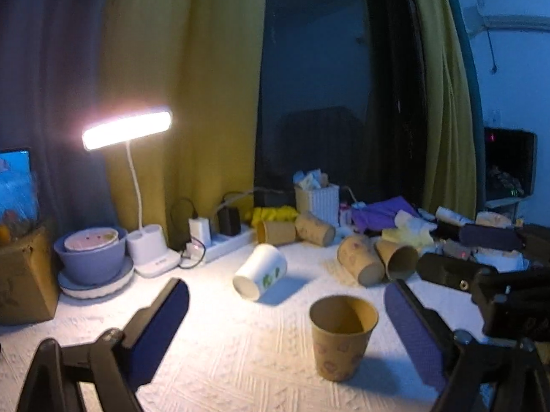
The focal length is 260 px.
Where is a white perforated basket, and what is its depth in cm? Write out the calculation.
Location: (322, 203)
Endpoints: (296, 207), (338, 205)
Size in pixels = sqrt((338 - 296)^2 + (207 - 205)^2) = 42 px
Real size: about 12.0 cm
Depth = focal length * real size / size in pixels = 260 * 12.0 / 42 = 74.3 cm
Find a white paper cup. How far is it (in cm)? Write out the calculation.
Location: (264, 267)
Endpoints: (242, 297), (278, 250)
Size in pixels = sqrt((278 - 242)^2 + (297 - 250)^2) = 59 px
Real size: about 10.2 cm
Depth = focal length * real size / size in pixels = 260 * 10.2 / 59 = 44.9 cm
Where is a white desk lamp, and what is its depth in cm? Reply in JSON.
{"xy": [146, 245], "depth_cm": 49.7}
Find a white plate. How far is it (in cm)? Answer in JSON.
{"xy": [71, 288], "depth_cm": 33.9}
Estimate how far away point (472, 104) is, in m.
0.970
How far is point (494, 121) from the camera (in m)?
1.400
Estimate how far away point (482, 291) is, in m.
0.095
